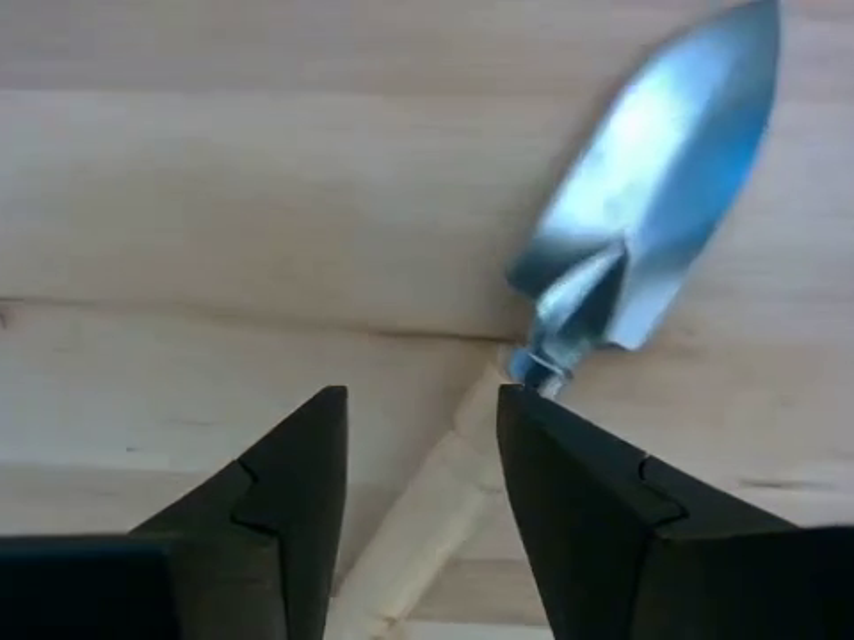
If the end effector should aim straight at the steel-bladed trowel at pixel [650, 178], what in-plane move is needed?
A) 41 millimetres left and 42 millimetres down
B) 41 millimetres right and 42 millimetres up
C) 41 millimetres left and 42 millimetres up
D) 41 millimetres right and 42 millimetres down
B) 41 millimetres right and 42 millimetres up
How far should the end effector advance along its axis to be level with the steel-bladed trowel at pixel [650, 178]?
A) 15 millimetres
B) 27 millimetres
A) 15 millimetres
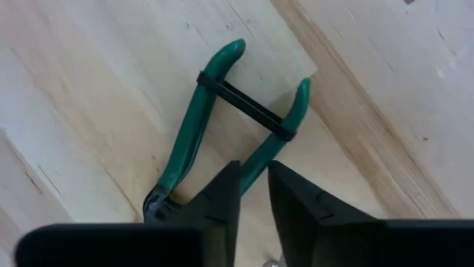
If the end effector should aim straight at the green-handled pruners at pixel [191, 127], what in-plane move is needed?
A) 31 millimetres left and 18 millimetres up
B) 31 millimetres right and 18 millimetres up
A) 31 millimetres left and 18 millimetres up
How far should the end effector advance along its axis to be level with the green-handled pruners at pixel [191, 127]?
9 millimetres
